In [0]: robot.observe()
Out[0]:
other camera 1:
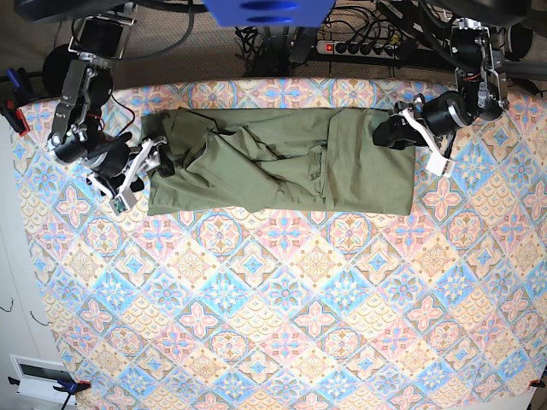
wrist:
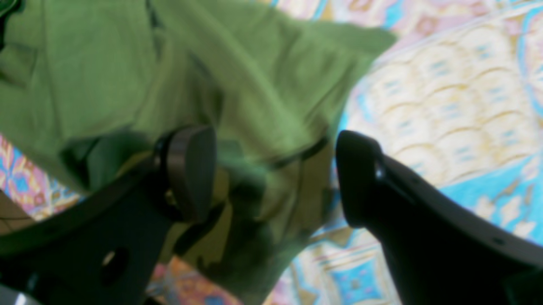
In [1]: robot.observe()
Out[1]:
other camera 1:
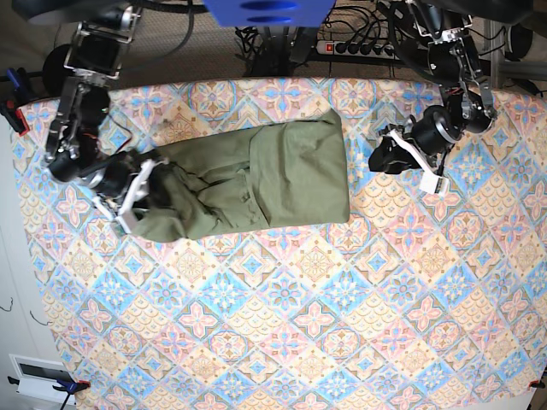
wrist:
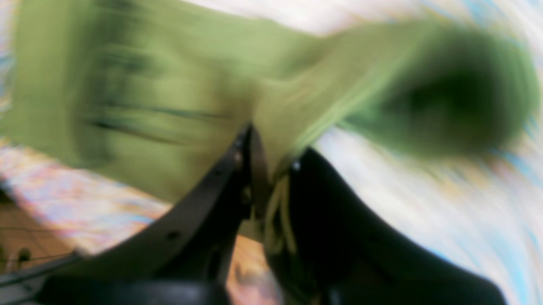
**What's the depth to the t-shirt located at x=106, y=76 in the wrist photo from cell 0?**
Close to 144 mm.

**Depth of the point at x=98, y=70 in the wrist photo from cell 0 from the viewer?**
I'd estimate 144 mm.

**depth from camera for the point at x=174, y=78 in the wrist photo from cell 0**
142 mm, roughly.

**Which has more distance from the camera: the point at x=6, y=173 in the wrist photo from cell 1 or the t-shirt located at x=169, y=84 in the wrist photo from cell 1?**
The point at x=6, y=173 in the wrist photo from cell 1 is more distant.

